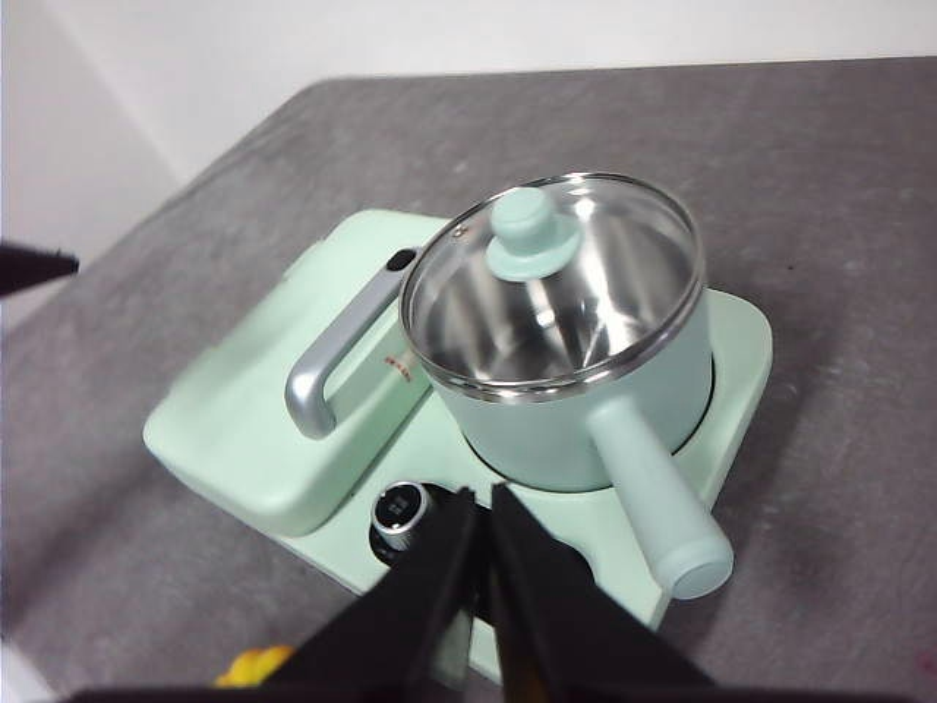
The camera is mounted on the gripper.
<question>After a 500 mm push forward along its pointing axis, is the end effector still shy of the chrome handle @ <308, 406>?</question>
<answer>No</answer>
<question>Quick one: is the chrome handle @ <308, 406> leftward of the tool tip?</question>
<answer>Yes</answer>
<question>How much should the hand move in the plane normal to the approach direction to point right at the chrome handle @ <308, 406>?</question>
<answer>98 mm to the left, then 94 mm down</answer>
